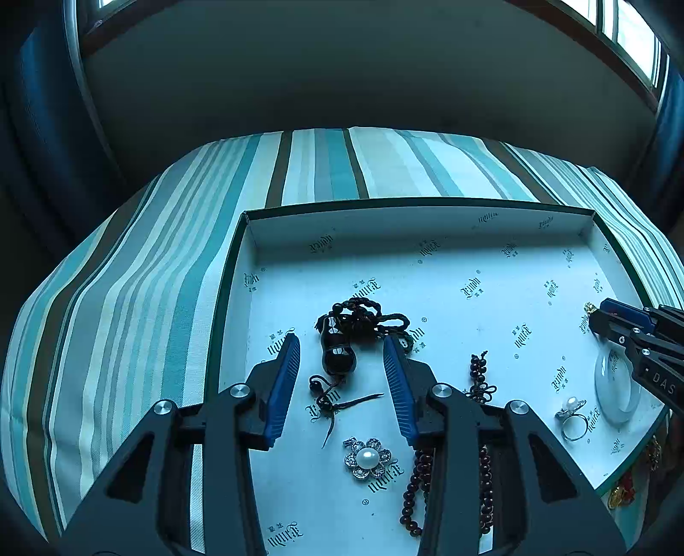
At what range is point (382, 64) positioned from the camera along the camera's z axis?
16.81 inches

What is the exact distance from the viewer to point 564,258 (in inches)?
6.96

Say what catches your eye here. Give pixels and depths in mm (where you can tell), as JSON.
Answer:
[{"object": "shallow white tray", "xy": [428, 222], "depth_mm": 176}, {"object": "pearl flower brooch", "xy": [368, 460], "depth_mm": 98}, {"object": "dark gourd pendant", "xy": [338, 355], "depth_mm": 123}, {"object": "pearl ring", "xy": [571, 417]}]

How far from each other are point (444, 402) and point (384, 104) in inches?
24.52

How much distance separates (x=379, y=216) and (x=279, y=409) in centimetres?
13.2

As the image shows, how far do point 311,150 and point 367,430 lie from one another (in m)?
0.316

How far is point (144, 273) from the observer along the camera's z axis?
0.183 meters

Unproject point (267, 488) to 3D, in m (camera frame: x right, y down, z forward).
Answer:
(-0.036, 0.104, 0.094)

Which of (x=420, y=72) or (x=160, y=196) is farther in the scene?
(x=420, y=72)

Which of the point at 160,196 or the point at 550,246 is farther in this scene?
the point at 160,196

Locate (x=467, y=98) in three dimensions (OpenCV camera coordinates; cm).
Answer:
(30.9, -43.9, 48.0)

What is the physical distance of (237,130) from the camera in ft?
1.725

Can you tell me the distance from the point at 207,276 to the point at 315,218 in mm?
91

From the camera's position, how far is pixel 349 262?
0.176 metres

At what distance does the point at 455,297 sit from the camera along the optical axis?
0.158 meters

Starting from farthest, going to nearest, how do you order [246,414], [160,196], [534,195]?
[160,196] → [534,195] → [246,414]

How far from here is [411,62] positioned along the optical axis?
42.0cm

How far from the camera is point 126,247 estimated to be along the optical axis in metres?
0.223
